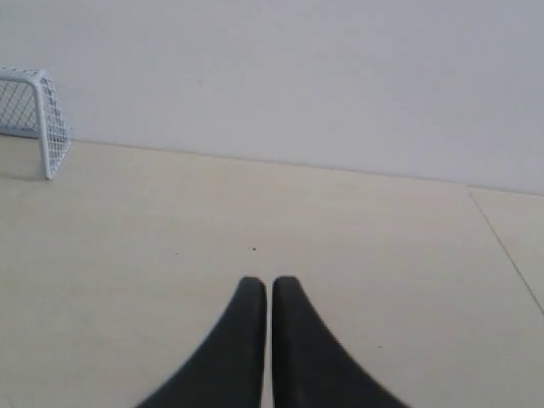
Input: Estimate the distance from the camera to the spot at pixel column 335, row 65. I need it in centimeters. No need to be exact. Tell me briefly.
Output: About 58 cm from the camera.
Input: How much farther from the camera is the spot at pixel column 150, row 66 than the spot at pixel column 188, row 368, in centimeters? No need to be exact. Tell me briefly.
Output: It's 50 cm deeper.
Input: Quick one: how much further out is the spot at pixel column 208, row 53 than the spot at pixel column 279, row 362, in centimeters? No need to be exact. Tell me briefly.
Output: About 47 cm.
Input: The spot at pixel column 481, row 111 — depth, in centimeters? No need to be exact. Tell me briefly.
Output: Around 62 cm.
Input: How far back from the lens is the spot at pixel column 2, row 156, in centimeters? No need to be exact. Tell me briefly.
Output: Roughly 59 cm.
Input: The spot at pixel column 2, row 156 from the spot at pixel column 279, row 362, distance, in centimeters? No need to be exact. Tell me briefly.
Output: It comes to 60 cm.
